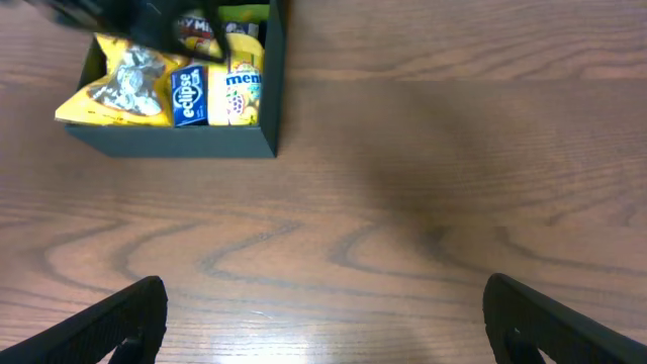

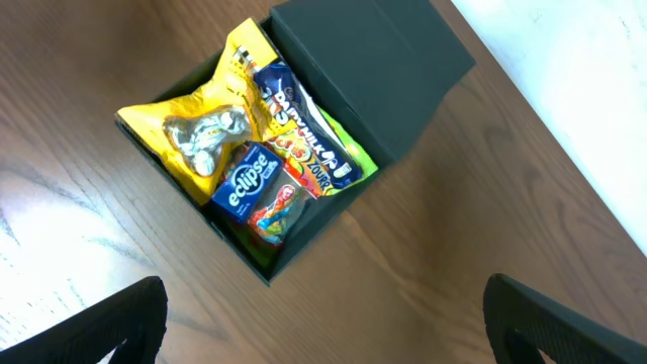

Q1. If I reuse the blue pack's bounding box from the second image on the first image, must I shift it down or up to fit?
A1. Up

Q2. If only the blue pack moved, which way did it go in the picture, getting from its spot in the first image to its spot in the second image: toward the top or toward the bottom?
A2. Toward the bottom

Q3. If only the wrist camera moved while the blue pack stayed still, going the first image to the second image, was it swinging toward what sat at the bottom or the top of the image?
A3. The top

